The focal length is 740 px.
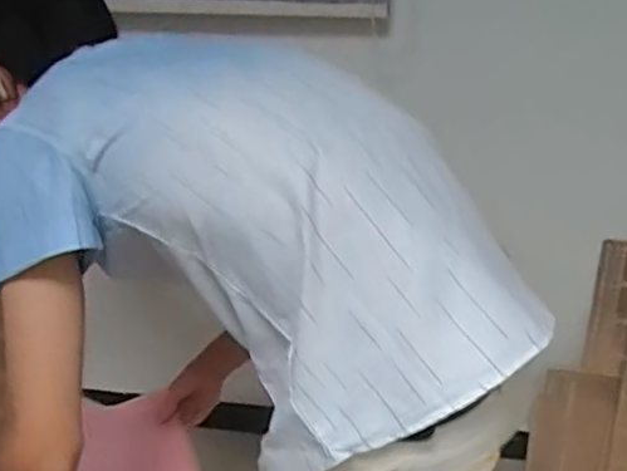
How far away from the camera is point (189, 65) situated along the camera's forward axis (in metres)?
0.752

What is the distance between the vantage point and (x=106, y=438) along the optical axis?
122.2 centimetres

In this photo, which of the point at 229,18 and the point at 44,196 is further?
the point at 229,18

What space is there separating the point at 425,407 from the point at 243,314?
0.637 feet

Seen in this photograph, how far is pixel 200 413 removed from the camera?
48.57 inches

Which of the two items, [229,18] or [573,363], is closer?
[229,18]

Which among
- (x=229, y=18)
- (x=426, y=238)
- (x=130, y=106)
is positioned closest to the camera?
(x=426, y=238)

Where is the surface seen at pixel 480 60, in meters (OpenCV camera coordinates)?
(0.438, -0.457, 1.935)

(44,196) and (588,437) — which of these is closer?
(44,196)

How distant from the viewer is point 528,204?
2333 mm

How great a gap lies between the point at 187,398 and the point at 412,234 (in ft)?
2.365

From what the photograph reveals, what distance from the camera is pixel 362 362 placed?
643mm

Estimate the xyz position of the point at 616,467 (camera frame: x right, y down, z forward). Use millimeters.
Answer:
(728, 559, 1721)

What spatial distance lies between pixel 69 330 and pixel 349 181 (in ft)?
1.005

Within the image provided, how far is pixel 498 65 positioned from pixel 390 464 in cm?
150.7

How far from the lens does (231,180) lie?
0.701 m

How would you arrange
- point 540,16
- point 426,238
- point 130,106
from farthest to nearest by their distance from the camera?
1. point 540,16
2. point 130,106
3. point 426,238

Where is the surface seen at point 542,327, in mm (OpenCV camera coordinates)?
(204, 82, 647)

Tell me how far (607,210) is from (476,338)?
1.885 meters

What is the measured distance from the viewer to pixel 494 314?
2.080 feet

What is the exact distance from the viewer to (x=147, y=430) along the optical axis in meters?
1.224

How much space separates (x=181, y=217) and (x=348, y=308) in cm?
16.9

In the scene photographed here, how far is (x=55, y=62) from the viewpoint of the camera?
2.661 ft
